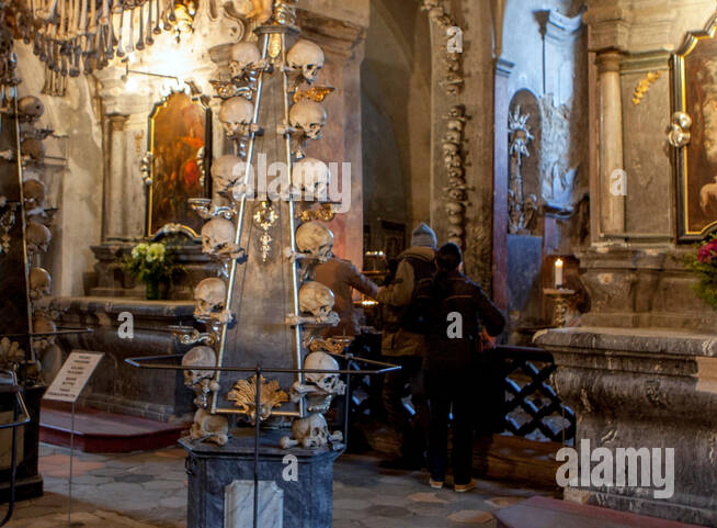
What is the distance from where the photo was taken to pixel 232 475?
4006 millimetres

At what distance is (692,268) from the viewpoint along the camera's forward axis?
6.13 m

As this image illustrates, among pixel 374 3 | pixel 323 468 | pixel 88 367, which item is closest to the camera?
pixel 323 468

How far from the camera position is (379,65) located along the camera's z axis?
1678 centimetres

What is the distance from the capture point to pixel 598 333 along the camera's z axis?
18.7ft

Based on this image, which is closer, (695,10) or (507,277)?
(695,10)

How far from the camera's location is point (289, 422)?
417 cm

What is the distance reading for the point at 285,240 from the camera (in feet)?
14.1

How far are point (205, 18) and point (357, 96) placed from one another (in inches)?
68.3

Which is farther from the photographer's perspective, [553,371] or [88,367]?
[553,371]

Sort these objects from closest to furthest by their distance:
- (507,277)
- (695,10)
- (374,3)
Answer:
(695,10) → (507,277) → (374,3)

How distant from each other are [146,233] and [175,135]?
1.09m

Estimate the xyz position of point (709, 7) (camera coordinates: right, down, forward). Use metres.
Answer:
(2.35, -1.73, 6.22)

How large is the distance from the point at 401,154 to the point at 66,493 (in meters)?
12.3

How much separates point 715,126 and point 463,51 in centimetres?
724

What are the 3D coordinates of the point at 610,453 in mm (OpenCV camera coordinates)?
(1536, 1162, 5746)

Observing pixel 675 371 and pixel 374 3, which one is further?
pixel 374 3

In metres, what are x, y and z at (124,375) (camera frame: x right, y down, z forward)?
(-2.24, 1.06, 8.54)

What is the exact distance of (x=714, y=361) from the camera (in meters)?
5.30

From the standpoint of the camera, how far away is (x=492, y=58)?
1298 cm

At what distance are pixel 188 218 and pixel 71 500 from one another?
4303 millimetres

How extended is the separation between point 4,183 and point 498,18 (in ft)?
29.4

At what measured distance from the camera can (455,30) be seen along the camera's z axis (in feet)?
42.5
